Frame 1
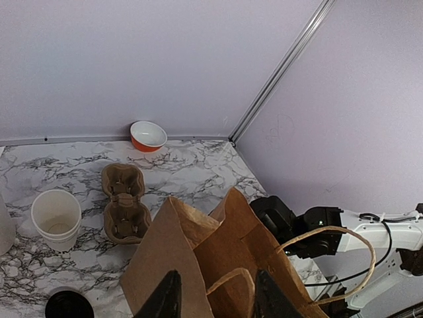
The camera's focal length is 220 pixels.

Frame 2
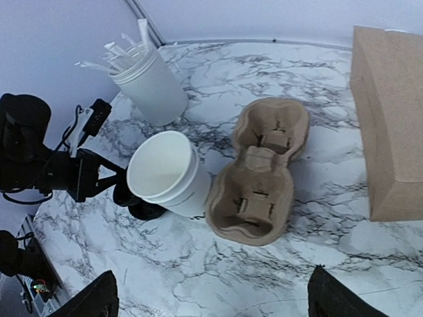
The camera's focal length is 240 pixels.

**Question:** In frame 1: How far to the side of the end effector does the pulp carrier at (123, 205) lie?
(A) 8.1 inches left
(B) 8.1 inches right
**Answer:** (A) 8.1 inches left

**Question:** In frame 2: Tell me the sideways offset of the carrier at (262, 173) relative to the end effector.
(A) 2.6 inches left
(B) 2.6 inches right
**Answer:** (B) 2.6 inches right

